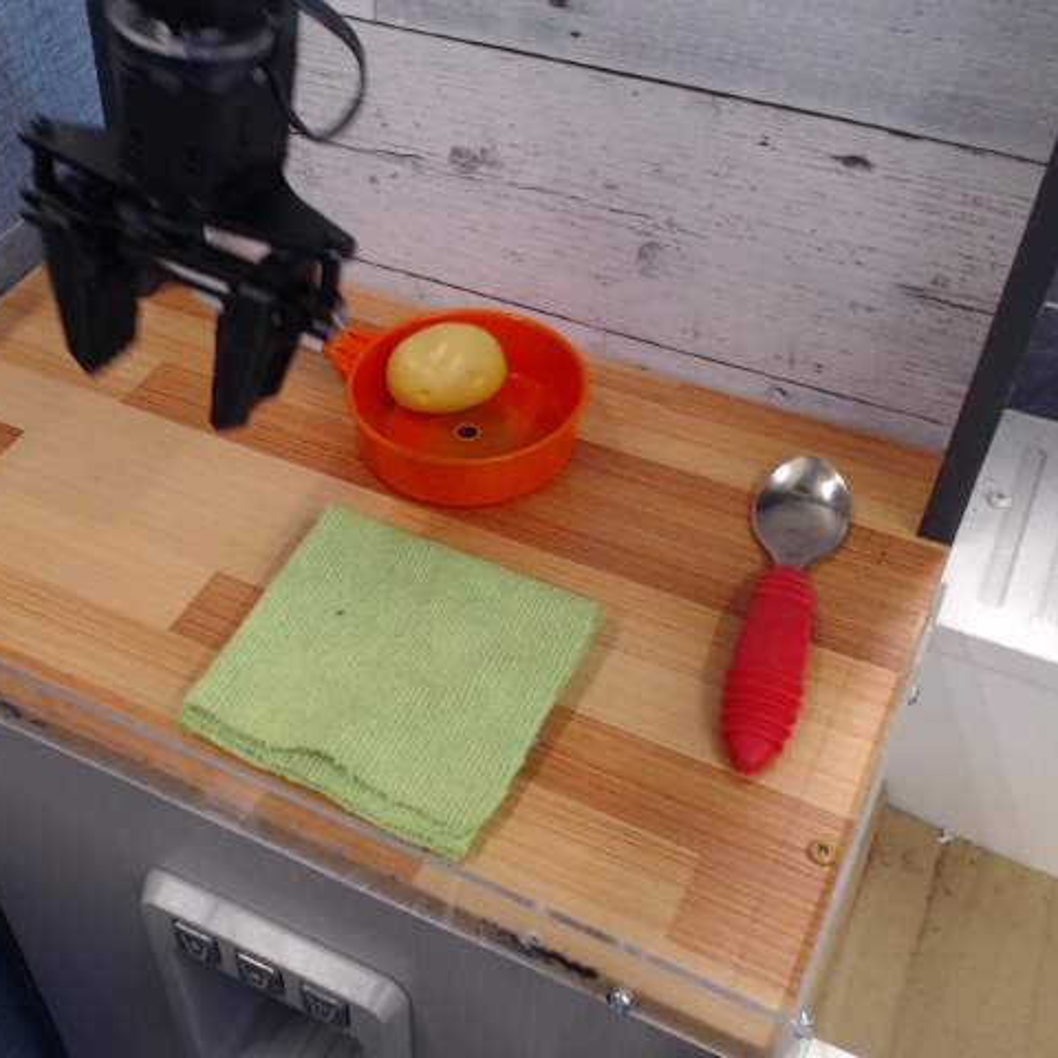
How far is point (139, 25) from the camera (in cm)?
32.7
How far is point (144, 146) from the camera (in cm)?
34.9
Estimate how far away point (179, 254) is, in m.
0.37
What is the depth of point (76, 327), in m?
0.39
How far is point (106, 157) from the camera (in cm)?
36.8
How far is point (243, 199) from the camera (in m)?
0.36
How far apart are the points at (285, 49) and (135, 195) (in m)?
0.06
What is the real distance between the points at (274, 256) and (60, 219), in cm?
6.2
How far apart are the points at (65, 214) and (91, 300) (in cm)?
2.8
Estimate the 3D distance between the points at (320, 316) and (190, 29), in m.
0.08
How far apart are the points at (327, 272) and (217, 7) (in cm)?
7.2
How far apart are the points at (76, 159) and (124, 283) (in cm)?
4.7
